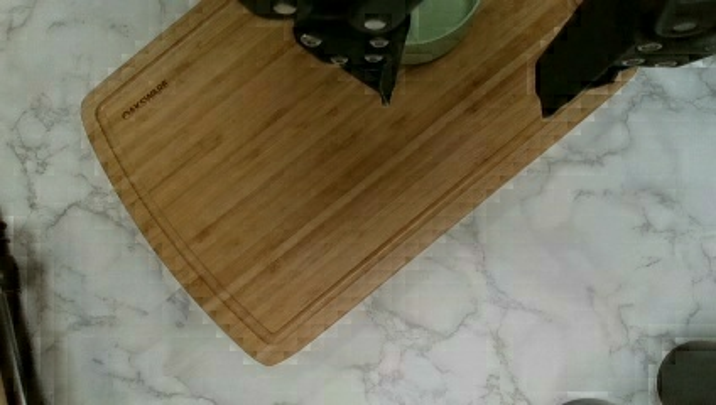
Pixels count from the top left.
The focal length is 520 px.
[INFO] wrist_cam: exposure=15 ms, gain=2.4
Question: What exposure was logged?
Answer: The logged exposure was 15 ms.

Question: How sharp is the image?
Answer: Rather soft, with blocky compression.

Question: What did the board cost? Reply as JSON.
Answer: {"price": null, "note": "can't tell from the photo"}

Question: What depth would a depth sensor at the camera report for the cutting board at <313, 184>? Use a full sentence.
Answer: In camera coordinates, the cutting board at <313, 184> has a depth of 17.2in.

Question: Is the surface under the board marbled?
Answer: Yes, it is.

